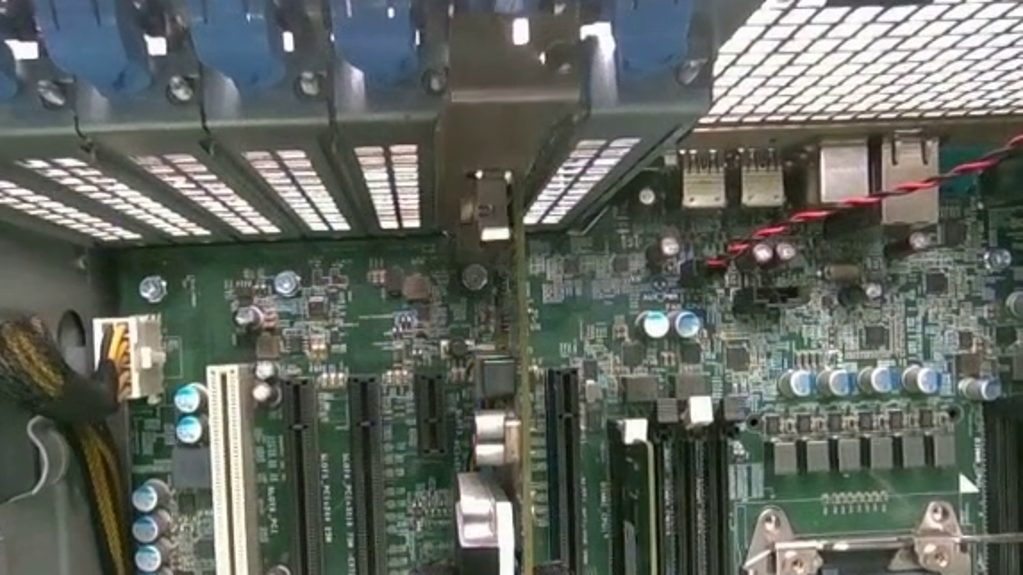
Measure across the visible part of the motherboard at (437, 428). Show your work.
Physical size ≈ 27.7 cm
Endpoints: (130, 408), (1004, 466)
Size in pixels = √((1004 − 130)² + (466 − 408)²) = 876 px
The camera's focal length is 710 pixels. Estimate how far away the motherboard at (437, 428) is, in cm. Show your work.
Distance from the camera = focal length × physical size ÷ size in pixels = 710 × 27.7 ÷ 876 = 22.5 cm
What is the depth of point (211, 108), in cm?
11.1
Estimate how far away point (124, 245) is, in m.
0.213
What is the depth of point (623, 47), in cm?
10.4
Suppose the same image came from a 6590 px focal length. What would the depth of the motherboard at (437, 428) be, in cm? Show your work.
Distance from the camera = focal length × physical size ÷ size in pixels = 6590 × 27.7 ÷ 876 = 208.4 cm
